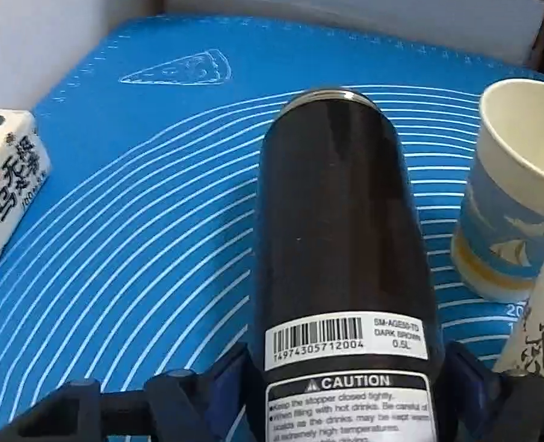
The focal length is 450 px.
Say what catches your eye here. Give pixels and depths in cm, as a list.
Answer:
- dark brown flask [342,237]: 12.9 cm

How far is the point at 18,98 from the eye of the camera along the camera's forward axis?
31.3cm

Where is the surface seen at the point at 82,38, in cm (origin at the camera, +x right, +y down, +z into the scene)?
(-18.1, -16.7, 36.7)

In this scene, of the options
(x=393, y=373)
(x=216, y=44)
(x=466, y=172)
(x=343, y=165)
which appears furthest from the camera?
(x=216, y=44)

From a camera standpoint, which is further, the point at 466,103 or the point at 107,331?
the point at 466,103

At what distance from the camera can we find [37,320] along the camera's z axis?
19.8cm

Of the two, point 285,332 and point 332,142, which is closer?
point 285,332

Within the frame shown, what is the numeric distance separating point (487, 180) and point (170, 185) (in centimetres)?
16.9

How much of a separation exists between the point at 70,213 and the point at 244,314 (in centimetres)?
12.3

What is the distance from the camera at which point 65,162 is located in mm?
272

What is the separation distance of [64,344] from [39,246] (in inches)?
2.60

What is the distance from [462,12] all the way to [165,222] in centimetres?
29.2

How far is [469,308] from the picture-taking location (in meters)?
0.19

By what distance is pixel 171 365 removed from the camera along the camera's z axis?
7.20 inches

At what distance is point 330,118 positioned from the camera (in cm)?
16.9

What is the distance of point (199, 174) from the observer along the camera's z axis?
0.26 metres

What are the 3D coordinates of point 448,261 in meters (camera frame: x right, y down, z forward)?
(0.087, 0.020, 0.212)

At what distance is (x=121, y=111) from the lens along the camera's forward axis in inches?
11.98
